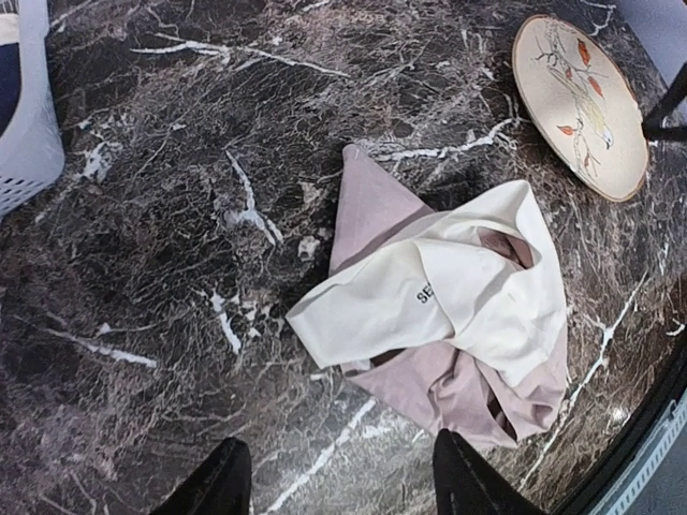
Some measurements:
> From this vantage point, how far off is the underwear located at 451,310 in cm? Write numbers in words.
Twenty-two centimetres.
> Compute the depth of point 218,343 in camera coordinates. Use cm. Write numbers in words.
Twenty-two centimetres.
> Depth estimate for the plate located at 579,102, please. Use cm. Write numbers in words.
Twenty-nine centimetres.
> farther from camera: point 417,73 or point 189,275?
Point 417,73.
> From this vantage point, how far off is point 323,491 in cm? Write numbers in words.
Twenty-two centimetres.
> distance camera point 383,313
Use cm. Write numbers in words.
Twenty-two centimetres.
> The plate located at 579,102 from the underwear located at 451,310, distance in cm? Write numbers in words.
Twenty-six centimetres.
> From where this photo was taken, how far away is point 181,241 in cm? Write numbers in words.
Twenty-two centimetres.
